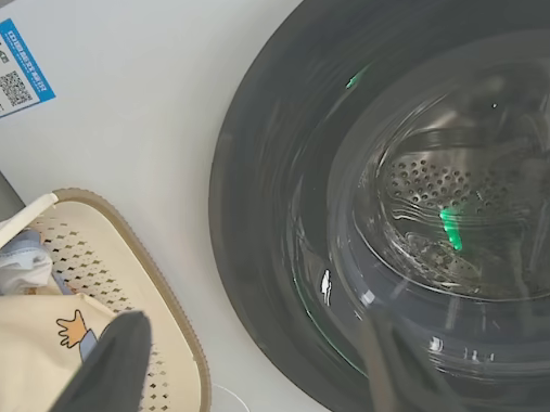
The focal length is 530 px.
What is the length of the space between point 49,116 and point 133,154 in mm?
75

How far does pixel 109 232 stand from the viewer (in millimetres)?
472

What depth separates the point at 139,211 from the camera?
476mm

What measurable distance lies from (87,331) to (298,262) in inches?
7.44

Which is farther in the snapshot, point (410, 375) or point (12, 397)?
point (12, 397)

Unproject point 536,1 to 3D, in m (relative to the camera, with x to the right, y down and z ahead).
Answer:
(0.152, -0.119, 0.316)

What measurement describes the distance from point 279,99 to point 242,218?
0.339ft

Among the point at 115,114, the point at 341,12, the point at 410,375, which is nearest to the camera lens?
the point at 410,375

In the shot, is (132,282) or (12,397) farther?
(132,282)

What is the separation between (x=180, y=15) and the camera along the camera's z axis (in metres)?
0.37

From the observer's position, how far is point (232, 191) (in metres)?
0.40

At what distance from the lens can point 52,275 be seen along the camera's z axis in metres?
0.48

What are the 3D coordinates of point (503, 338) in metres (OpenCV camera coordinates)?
(0.214, 0.125, 0.497)

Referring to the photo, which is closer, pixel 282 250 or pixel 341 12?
pixel 341 12

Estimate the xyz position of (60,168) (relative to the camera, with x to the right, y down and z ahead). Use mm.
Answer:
(-189, -32, 468)

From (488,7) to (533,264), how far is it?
254 mm

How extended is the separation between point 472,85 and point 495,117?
4.7 cm

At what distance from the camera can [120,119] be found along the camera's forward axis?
426 mm

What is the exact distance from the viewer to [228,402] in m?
0.61

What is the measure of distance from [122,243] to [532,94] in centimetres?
35.4

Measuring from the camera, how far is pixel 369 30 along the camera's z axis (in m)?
0.33

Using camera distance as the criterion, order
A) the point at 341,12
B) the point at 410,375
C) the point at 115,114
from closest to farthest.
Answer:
the point at 410,375
the point at 341,12
the point at 115,114

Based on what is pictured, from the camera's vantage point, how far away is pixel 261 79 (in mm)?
356
